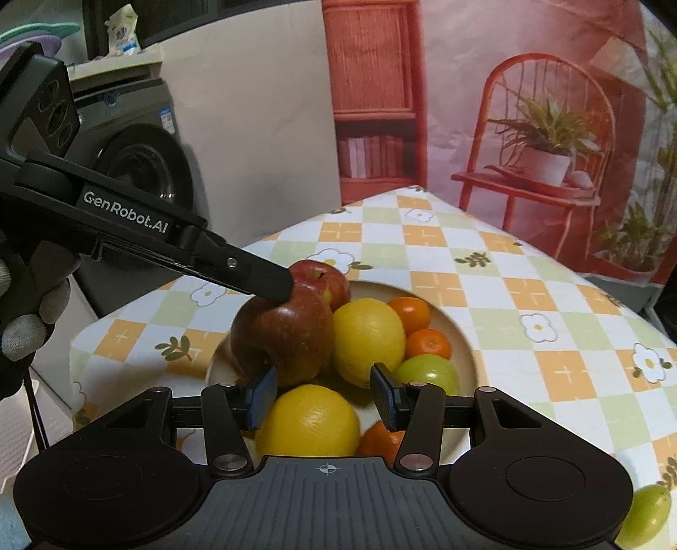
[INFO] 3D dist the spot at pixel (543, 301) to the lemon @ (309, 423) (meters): 0.279
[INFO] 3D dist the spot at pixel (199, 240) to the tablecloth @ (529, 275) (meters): 0.352
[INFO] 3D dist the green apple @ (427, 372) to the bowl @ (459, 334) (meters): 0.065
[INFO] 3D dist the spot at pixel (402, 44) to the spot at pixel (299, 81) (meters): 0.441
